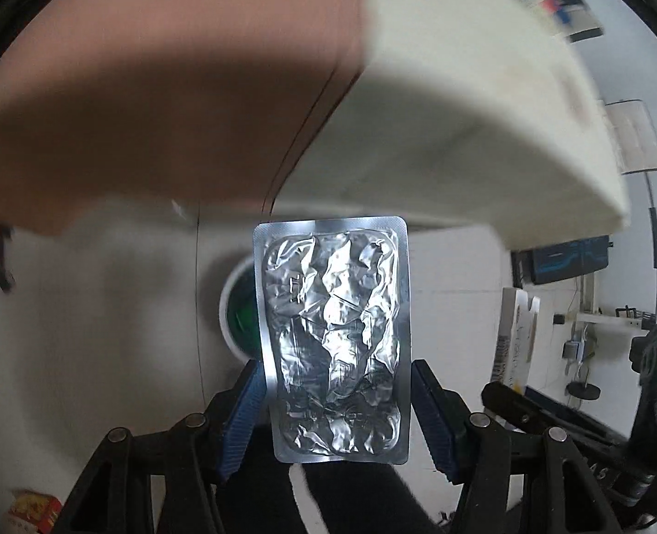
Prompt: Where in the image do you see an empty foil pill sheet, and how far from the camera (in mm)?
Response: <334, 341>, 126 mm

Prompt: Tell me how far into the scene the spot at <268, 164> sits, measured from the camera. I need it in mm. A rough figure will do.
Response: 247 mm

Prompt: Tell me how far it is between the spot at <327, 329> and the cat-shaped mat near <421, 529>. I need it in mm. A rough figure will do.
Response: not in frame

